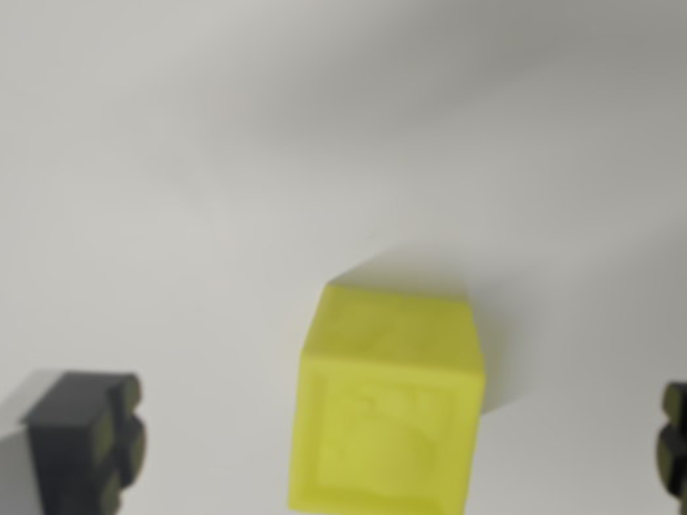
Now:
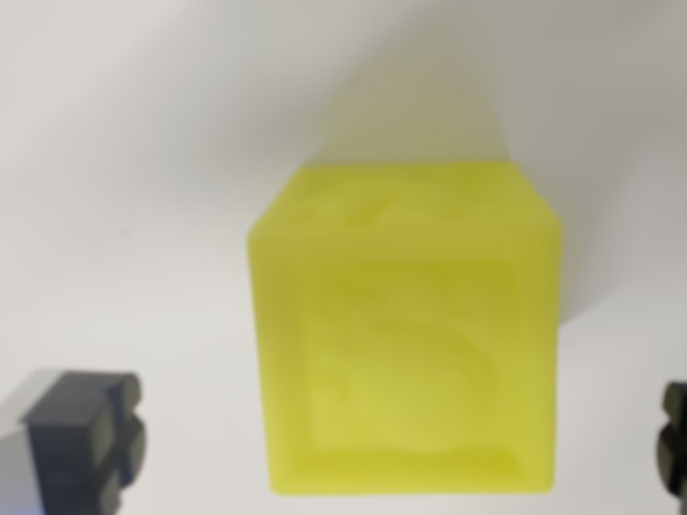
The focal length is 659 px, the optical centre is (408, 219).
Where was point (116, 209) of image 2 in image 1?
[195, 291]
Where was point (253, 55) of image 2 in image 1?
[308, 208]
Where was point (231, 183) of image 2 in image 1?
[277, 286]
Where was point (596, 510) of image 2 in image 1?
out of view
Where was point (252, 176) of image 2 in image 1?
[292, 284]
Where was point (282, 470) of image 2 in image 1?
[297, 495]
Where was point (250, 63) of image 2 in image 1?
[305, 213]
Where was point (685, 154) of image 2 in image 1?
[583, 312]
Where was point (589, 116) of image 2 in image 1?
[524, 279]
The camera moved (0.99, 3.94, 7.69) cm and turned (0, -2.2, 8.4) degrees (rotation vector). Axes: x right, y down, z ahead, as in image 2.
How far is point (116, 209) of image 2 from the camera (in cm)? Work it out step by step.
Same point in image 1: (195, 291)
Lens distortion: small
Corrected for the turn = (195, 291) rotated by (0, 2.2, -8.4) degrees = (235, 318)
Disparity in x = 235 - 116 = 119 px
Pixels from centre = 235 - 408 = -173 px
Depth = (focal length * move right - pixels from centre * move ahead) / disparity = (659 * 0.99 - (-173) * 7.69) / 119 = (652.41 - (-1330.37)) / 119 = 1982.78 / 119 = 16.7 cm
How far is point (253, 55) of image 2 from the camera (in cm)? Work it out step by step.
Same point in image 1: (308, 208)
Lens distortion: small
Corrected for the turn = (308, 208) rotated by (0, 2.2, -8.4) degrees = (333, 221)
Disparity in y = 221 - 55 = 166 px
Pixels from centre = 221 - 219 = 2 px
Depth = (focal length * move down - pixels from centre * move ahead) / disparity = (659 * 3.94 - 2 * 7.69) / 166 = (2596.46 - 15.38) / 166 = 2581.08 / 166 = 15.5 cm
